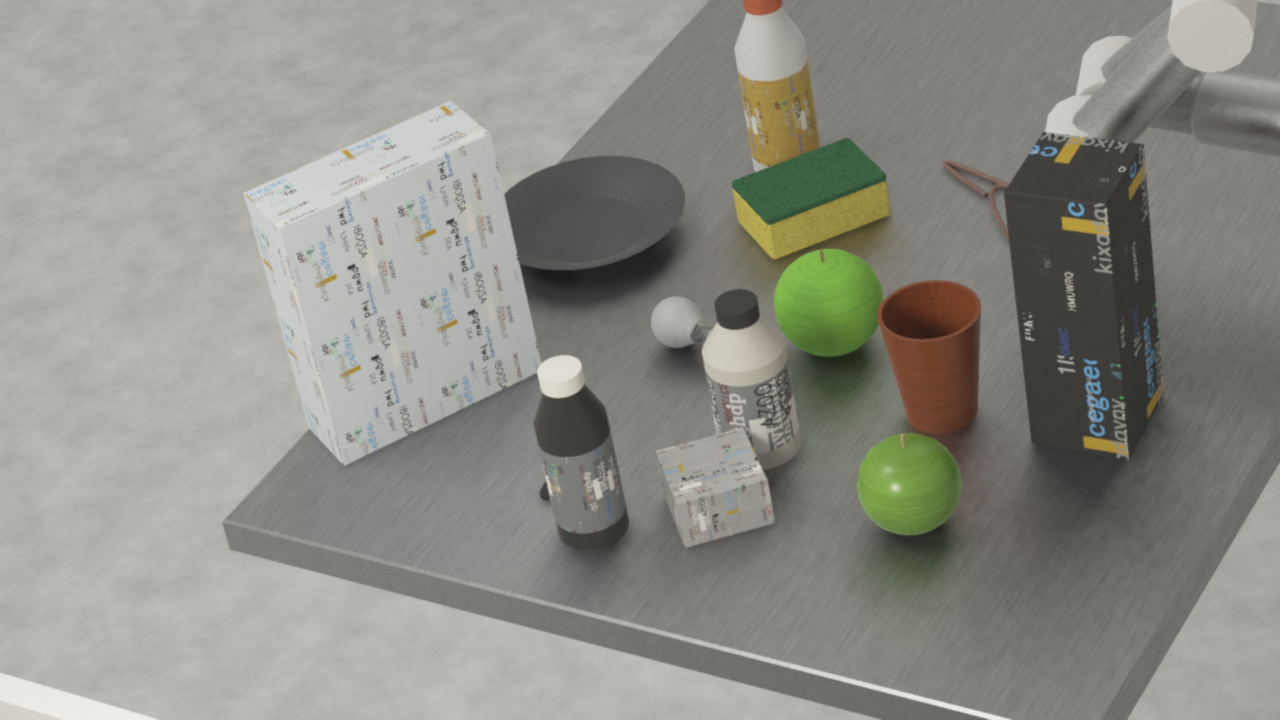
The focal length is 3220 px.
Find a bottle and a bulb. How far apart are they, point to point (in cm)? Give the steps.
Bottle: at (578, 458), depth ≈ 217.7 cm
Bulb: at (679, 323), depth ≈ 237.3 cm
Difference across the image ≈ 11.7 cm
Depth difference = 237.3 − 217.7 = 19.6 cm
Total distance = √(difference across the image² + depth difference²) = √(11.7² + 19.6²) = 22.8 cm
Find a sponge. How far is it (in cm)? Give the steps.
Pixel: (811, 198)
Opposite edges: (741, 224), (881, 171)
Size in the image = √((881 − 741)² + (224 − 171)²) = 150 px
Real size ≈ 11.6 cm
Distance = focal length × real size ÷ size in the image = 3220 × 11.6 ÷ 150 = 249.0 cm
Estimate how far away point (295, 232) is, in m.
2.230
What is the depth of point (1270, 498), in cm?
349.7
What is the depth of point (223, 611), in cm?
362.8
